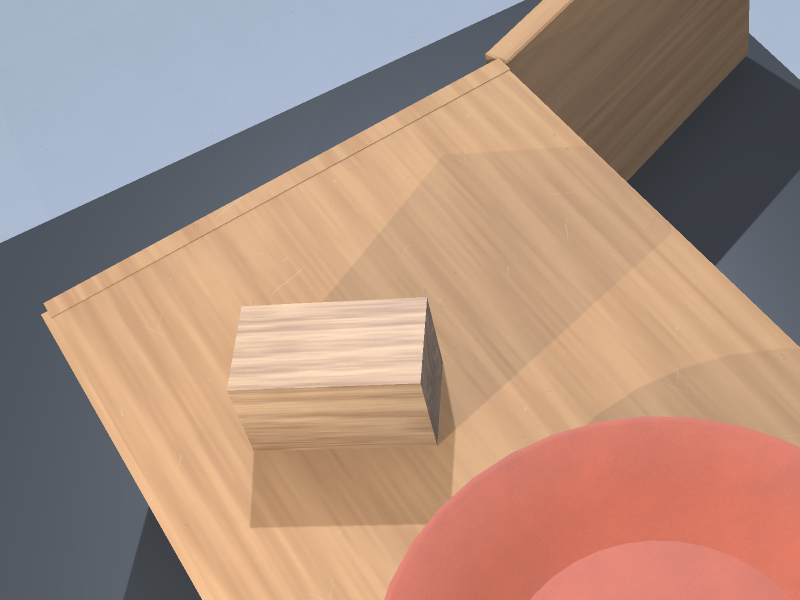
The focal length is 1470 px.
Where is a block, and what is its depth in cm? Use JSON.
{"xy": [337, 375], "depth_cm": 57.0}
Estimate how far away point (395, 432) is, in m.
0.589
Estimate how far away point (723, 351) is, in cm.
60.0
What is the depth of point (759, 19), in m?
2.178
